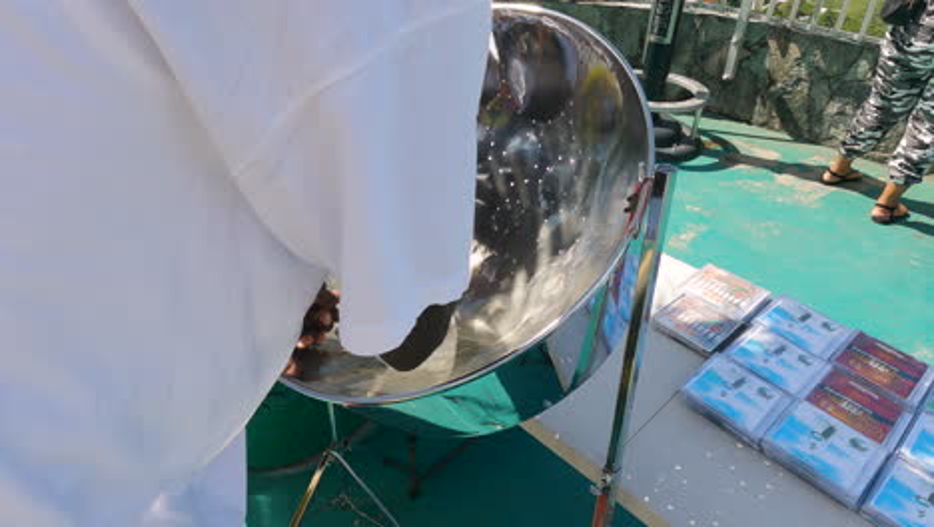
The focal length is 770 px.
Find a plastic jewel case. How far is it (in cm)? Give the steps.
Position in the image: (837, 436)
Opposite edges: (779, 462), (903, 408)
Size in pixels = √((903 − 779)² + (462 − 408)²) = 135 px
Real size ≈ 14.5 cm
Depth = focal length × real size ÷ size in pixels = 770 × 14.5 ÷ 135 = 82.7 cm
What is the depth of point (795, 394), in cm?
88.1
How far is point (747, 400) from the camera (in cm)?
87.1
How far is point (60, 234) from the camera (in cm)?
34.8
